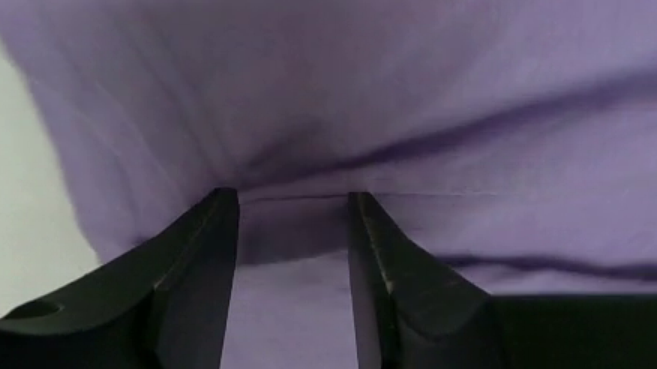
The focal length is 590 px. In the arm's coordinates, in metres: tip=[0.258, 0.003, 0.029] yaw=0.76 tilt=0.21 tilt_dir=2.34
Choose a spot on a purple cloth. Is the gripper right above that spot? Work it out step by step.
Purple cloth: pixel (560, 86)
Going straight down, the gripper lands at: (292, 162)
Gap right in the image ≈ 0.065 m
Gap up in the image ≈ 0.028 m
Image right, in the arm's axes = (cos(yaw), sin(yaw)) = (cos(0.76), sin(0.76)) = (0.725, 0.689)
Image up, in the arm's axes = (-sin(yaw), cos(yaw)) = (-0.689, 0.725)
Move = gap right · image right + gap up · image up = 0.065 · (0.725, 0.689) + 0.028 · (-0.689, 0.725) = (0.028, 0.065) m
Goal = tip + move = (0.258, 0.003) + (0.028, 0.065) = (0.286, 0.068) m
Distance to move = √(0.028² + 0.065²) = 0.071 m
Lined up (within 0.02 m)? 0.071 ≥ 0.02, so no
